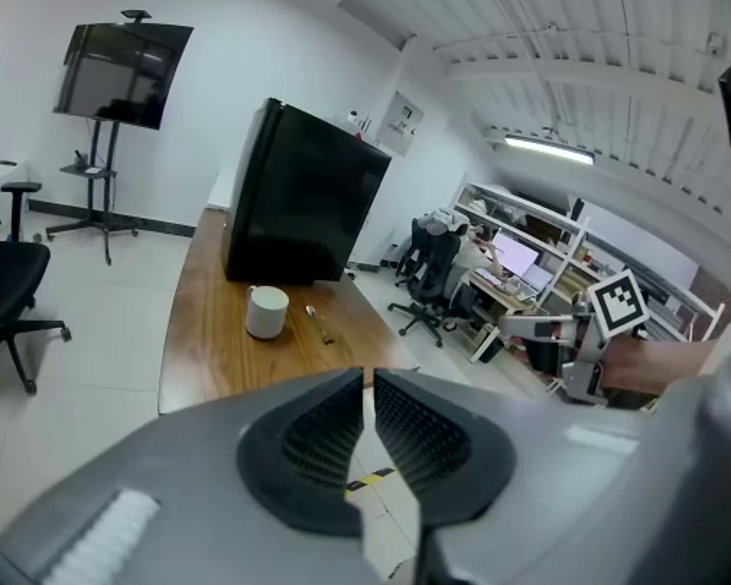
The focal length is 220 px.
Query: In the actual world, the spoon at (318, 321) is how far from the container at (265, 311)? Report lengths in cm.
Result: 19.3
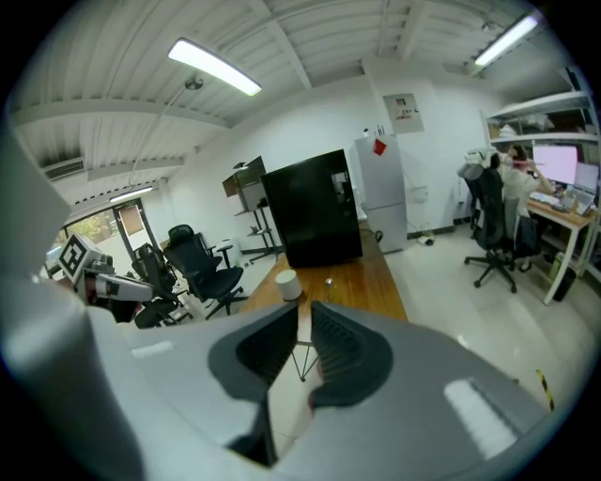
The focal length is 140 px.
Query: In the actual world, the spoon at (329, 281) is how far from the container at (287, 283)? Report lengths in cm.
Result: 17.2
